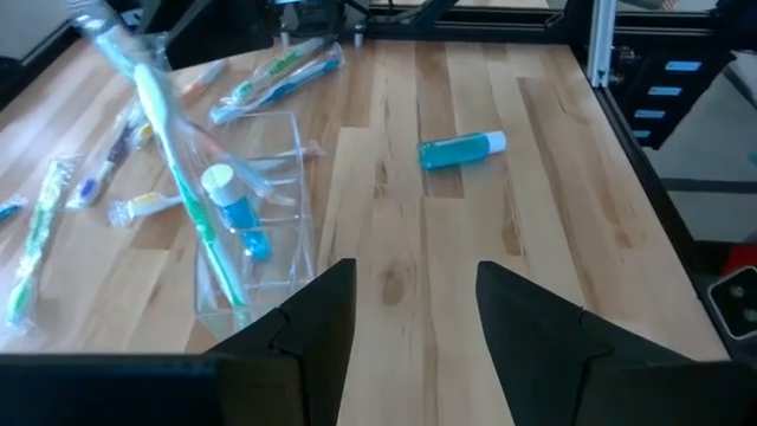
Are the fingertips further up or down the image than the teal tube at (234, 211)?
down
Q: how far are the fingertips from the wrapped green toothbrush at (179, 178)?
0.169 metres
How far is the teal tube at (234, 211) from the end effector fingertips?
0.198 metres
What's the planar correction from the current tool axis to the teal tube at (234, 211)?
0.114 metres left / 0.034 metres down
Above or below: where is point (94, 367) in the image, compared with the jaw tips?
below
